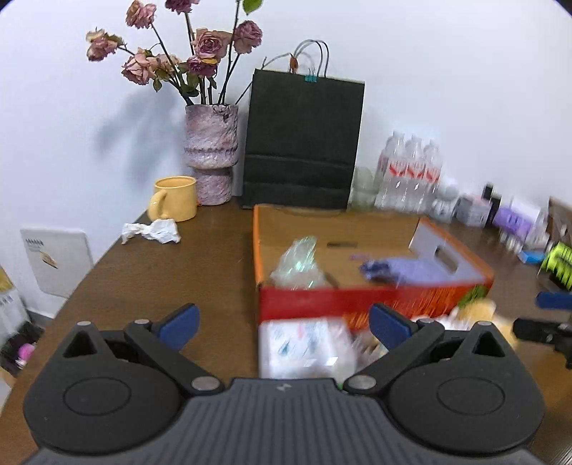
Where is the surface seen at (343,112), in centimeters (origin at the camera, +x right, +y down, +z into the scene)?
(13.6, -28.6, 54.9)

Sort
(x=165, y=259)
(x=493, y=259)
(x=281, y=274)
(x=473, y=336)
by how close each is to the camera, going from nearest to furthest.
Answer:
(x=473, y=336)
(x=281, y=274)
(x=165, y=259)
(x=493, y=259)

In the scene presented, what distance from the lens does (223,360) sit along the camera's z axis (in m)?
0.252

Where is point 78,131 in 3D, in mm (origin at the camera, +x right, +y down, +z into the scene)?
(-675, -348, 631)

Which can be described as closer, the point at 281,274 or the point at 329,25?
the point at 281,274

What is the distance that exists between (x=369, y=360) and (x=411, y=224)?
0.342 meters

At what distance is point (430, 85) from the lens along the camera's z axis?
60.6 centimetres

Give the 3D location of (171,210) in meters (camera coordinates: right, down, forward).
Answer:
(-0.234, -0.058, 0.522)

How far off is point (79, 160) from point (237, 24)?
0.658 meters

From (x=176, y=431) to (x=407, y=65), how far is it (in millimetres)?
847

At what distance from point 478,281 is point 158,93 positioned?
33.19 inches

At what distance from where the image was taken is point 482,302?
268mm

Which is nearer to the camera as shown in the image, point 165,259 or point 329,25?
point 165,259

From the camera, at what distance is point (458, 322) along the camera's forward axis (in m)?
0.260

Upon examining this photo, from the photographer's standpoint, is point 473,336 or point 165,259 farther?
point 165,259

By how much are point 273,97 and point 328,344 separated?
20.67 inches

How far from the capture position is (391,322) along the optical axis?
0.106 m

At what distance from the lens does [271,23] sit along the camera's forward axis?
0.535 m

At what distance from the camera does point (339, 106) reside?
0.546 metres

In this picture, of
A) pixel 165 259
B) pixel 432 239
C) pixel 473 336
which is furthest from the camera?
pixel 432 239

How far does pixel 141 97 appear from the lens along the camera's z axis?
2.022ft

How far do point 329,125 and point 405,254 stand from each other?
330mm

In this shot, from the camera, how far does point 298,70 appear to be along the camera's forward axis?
1.986 feet
